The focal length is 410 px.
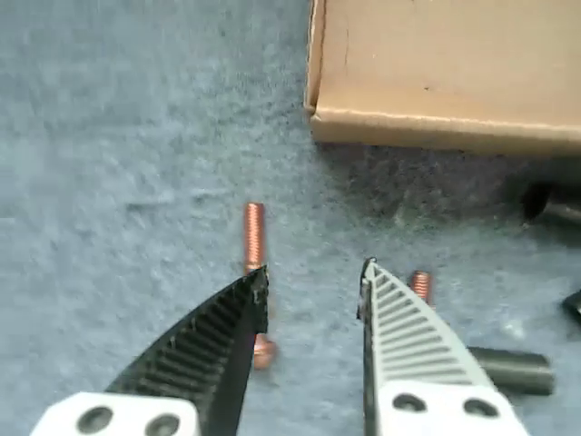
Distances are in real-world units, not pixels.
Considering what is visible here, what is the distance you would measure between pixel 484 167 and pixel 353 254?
0.070 meters

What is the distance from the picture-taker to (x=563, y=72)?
0.177m

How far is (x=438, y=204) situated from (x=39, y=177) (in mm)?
197

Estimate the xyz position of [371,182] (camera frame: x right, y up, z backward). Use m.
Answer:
(0.038, 0.017, -0.190)

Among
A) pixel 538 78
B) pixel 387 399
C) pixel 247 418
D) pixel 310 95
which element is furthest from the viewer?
pixel 247 418

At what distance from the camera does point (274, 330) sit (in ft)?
0.653

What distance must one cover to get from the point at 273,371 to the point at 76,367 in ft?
0.342

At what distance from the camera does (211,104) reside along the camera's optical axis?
19.7 cm

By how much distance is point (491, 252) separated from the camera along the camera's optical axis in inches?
7.28

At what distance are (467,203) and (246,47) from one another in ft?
0.409

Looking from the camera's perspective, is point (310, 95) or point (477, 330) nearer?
point (310, 95)

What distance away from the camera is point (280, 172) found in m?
0.195

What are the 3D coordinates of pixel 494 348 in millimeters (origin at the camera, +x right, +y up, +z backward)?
(92, -59, -186)

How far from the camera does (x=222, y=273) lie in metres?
0.201

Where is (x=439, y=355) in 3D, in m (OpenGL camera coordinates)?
(0.032, -0.030, -0.089)

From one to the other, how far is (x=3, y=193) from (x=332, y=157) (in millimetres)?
171

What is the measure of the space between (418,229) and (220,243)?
0.094 meters

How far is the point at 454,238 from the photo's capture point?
0.612 feet

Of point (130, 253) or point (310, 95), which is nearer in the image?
point (310, 95)

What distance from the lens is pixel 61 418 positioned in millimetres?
71

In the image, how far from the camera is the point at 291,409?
200mm

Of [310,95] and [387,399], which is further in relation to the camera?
[310,95]

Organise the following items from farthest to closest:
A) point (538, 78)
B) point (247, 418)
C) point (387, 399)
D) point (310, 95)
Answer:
point (247, 418)
point (538, 78)
point (310, 95)
point (387, 399)
